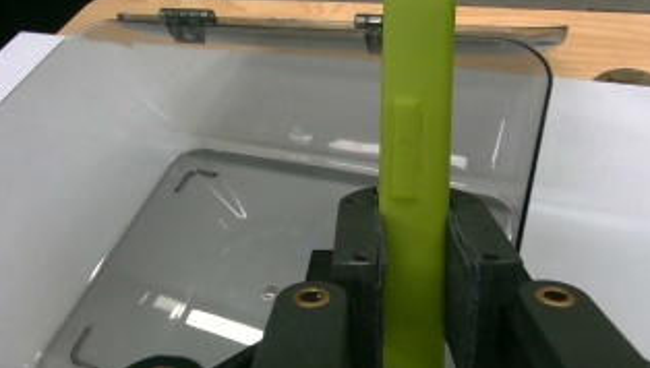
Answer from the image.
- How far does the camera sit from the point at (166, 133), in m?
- Roughly 0.302 m from the viewpoint.
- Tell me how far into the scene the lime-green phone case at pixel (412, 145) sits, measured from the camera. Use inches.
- I'd say 3.1 in.
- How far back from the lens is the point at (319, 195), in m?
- The point at (319, 195) sits about 0.263 m away.
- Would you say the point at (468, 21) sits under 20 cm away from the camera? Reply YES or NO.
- NO.
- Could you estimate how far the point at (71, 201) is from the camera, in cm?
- Estimated at 25.5 cm.
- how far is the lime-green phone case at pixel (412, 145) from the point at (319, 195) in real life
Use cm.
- It comes to 18.6 cm.
